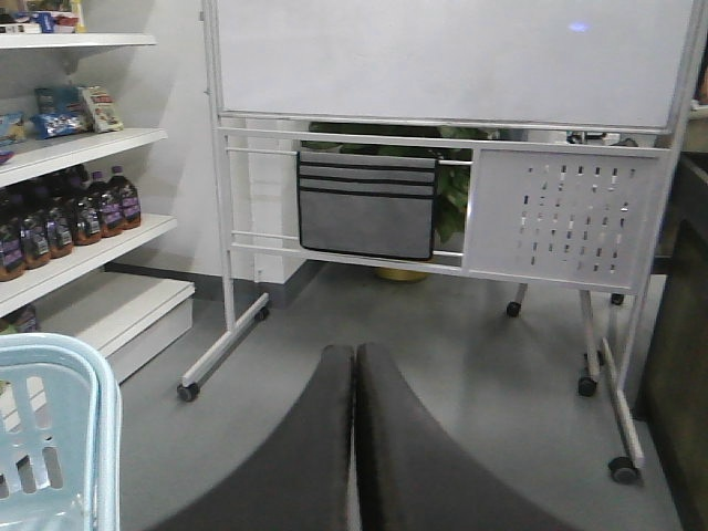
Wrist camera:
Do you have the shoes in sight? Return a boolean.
False
